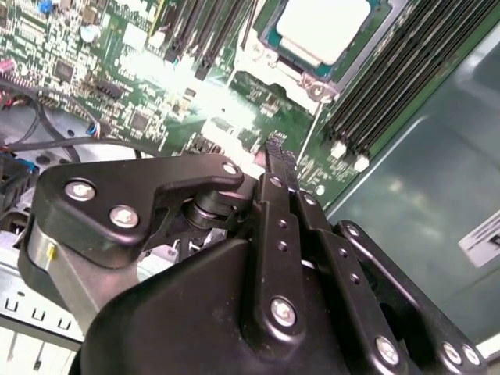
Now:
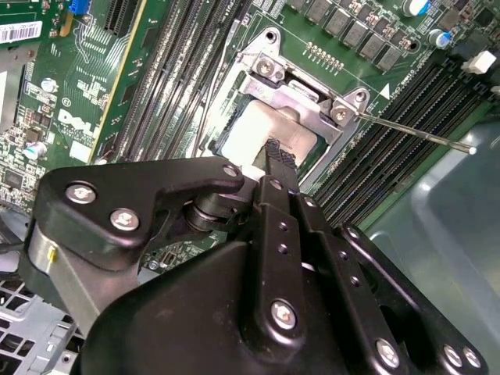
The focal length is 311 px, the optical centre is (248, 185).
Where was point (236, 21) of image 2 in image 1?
out of view
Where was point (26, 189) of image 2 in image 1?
[76, 82]
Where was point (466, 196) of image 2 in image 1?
out of view
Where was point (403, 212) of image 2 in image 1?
[448, 94]
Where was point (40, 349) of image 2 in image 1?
hidden
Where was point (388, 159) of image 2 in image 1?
[437, 34]
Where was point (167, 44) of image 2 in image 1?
out of view
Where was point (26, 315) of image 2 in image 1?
hidden
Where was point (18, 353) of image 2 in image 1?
hidden
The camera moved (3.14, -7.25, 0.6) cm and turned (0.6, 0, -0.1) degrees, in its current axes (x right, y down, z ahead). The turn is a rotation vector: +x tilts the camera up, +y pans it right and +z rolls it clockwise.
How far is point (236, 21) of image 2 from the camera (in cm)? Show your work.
In image 1: out of view, so can't triangulate
Estimated depth ≈ 14.7 cm
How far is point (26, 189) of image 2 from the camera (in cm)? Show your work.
In image 1: (76, 82)
Lens distortion: small
Without the rotation = (76, 82) rotated by (-0.6, 0, 0.1) degrees = (77, 85)
Disparity in y = 85 − 189 = -104 px
Pixels from centre = 85 − 185 = -100 px
Depth = (focal length × move down − pixels from centre × move ahead) / disparity = (311 × (-7.25) − (-100) × 0.6) / (-104) = (-2254.75 − (-60)) / (-104) = -2194.75 / (-104) = 21.1 cm
